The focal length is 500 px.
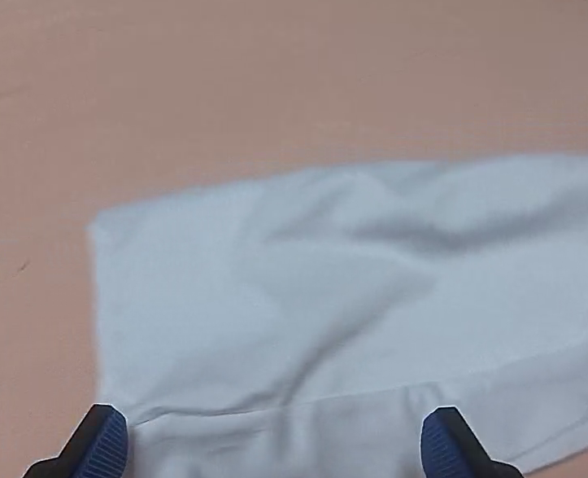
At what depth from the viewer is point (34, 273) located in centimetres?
21.3

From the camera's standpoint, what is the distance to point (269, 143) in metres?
0.268

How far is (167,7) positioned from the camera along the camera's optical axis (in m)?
0.333

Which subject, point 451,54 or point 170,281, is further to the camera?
point 451,54

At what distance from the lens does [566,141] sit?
12.04 inches

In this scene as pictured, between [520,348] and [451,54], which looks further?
[451,54]

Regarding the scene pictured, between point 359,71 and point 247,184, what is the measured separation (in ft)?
0.405

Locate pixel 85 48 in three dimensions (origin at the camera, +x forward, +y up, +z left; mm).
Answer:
(302, 131, 138)

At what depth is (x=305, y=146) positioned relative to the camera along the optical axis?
270 mm

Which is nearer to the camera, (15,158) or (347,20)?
(15,158)

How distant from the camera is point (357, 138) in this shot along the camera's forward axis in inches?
10.92

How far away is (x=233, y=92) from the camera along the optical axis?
288 millimetres

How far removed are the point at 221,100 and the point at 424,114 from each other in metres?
0.122

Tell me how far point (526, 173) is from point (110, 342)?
9.17 inches

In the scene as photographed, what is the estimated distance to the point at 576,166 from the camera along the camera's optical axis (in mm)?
273

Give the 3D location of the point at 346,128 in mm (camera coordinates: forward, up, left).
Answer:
(280, 63, -30)

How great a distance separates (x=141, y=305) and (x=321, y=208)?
93mm

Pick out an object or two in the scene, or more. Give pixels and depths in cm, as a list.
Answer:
- pale blue-white garment [402,293]: 21.4 cm
